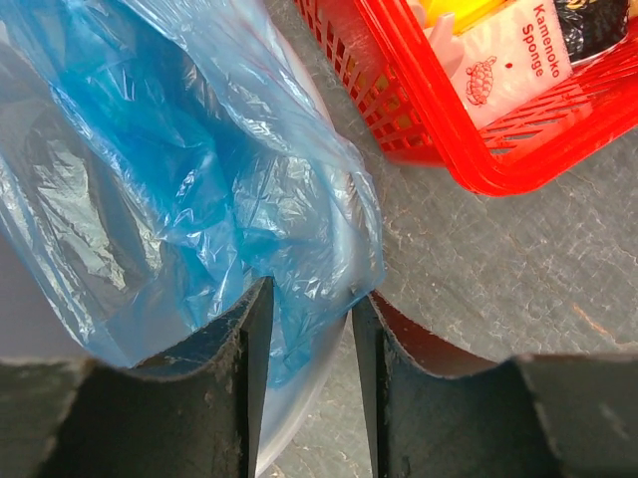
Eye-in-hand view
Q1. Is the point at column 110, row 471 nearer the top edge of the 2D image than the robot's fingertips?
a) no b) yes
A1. a

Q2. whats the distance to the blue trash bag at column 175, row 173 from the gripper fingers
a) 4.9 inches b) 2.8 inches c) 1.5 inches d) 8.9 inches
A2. b

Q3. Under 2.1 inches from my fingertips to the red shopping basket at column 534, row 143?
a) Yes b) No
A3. b

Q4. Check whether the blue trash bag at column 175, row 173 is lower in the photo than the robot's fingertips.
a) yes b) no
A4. b

